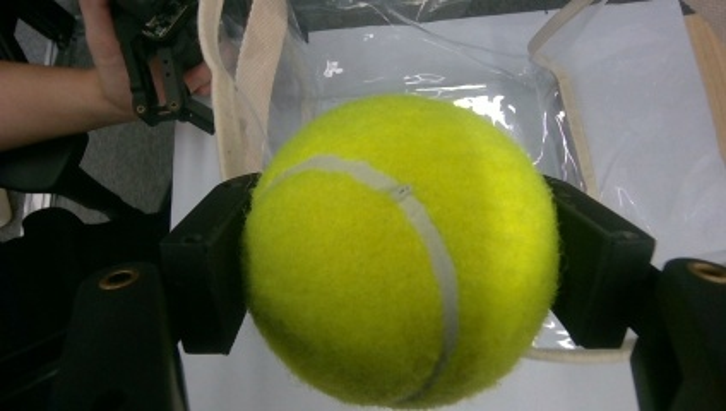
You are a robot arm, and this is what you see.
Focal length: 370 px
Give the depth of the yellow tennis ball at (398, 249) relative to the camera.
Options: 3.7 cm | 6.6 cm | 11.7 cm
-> 6.6 cm
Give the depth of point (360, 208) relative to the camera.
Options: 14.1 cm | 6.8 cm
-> 6.8 cm
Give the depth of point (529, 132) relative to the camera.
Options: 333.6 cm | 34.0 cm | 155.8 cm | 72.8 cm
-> 34.0 cm
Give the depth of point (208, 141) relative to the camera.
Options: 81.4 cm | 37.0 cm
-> 37.0 cm
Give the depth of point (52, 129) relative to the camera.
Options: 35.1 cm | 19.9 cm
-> 35.1 cm
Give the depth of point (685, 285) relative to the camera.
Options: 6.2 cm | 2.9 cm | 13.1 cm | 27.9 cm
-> 6.2 cm
